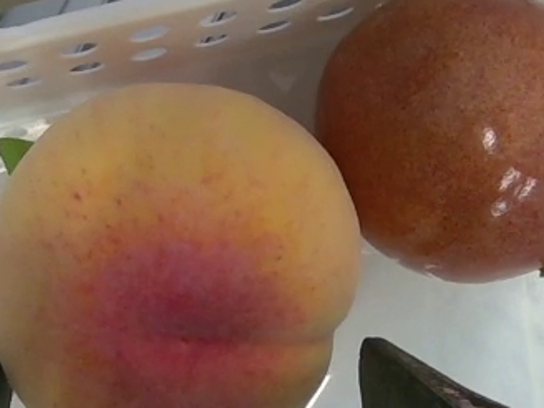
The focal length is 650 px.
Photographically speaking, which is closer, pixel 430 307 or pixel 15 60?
pixel 15 60

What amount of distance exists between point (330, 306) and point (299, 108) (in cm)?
7.3

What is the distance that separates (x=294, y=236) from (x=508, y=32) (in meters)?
0.06

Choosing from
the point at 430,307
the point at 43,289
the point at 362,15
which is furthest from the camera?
the point at 430,307

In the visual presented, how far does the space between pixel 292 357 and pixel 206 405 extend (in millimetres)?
17

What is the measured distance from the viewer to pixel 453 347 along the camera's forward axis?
0.605ft

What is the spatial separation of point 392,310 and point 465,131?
0.07 metres

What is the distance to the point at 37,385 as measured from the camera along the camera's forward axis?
10.6 cm

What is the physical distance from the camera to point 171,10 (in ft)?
0.40

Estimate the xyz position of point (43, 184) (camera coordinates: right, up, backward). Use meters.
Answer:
(-0.039, 0.003, -0.107)

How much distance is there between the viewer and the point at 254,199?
0.11 metres

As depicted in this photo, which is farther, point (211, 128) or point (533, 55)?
point (533, 55)

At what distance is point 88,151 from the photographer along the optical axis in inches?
4.20

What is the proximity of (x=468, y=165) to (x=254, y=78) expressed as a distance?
0.208 ft

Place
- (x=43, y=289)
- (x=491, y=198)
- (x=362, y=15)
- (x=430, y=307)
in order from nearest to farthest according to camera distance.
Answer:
(x=43, y=289) → (x=491, y=198) → (x=362, y=15) → (x=430, y=307)

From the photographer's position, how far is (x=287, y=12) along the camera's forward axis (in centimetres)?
14.1

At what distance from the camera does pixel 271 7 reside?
0.450 feet

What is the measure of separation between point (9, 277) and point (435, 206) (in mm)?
83

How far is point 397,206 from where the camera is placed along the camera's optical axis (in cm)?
13.8

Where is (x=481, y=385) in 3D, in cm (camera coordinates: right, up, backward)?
(5.9, -5.2, -18.7)

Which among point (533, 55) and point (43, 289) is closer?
point (43, 289)

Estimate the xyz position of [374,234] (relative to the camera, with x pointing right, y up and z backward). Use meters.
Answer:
(0.022, -0.007, -0.147)

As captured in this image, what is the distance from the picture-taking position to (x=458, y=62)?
0.13 meters
